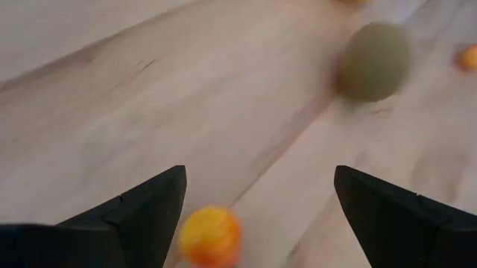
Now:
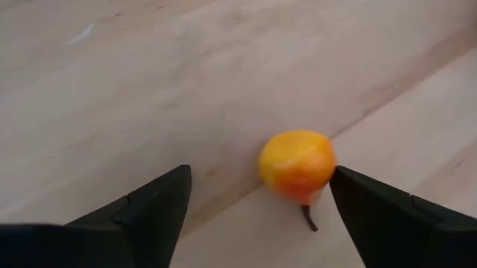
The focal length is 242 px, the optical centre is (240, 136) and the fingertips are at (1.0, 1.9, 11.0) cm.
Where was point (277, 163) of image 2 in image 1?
[193, 239]
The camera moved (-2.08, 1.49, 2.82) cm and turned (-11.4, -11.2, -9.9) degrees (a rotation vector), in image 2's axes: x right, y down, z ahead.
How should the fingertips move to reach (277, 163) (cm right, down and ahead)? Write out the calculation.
Same point in image 1: (193, 239)
Lens distortion: small
Corrected for the turn = (193, 239) rotated by (11.4, 11.2, 9.9) degrees = (230, 180)
Disparity in x = 230 − 277 = -47 px
Pixels from centre = 230 − 240 = -10 px
Depth = (focal length × move right − pixels from centre × move ahead) ÷ disparity = (242 × (-2.08) − (-10) × 2.82) ÷ (-47) = (-503.36 − (-28.2)) ÷ (-47) = -475.16 ÷ (-47) = 10.1 cm
Right of the camera = (x − centre x) × depth ÷ focal length = (277 − 240) × 10.1 ÷ 242 = 1.5 cm
Down from the camera = (y − centre y) × depth ÷ focal length = (163 − 136) × 10.1 ÷ 242 = 1.1 cm
Offset = (right, down, depth) − fingertips = (1.5, 1.1, 10.1) − (1.0, 1.9, 11.0) = (0.5, -0.8, -0.9) cm
Between the fingers? maybe
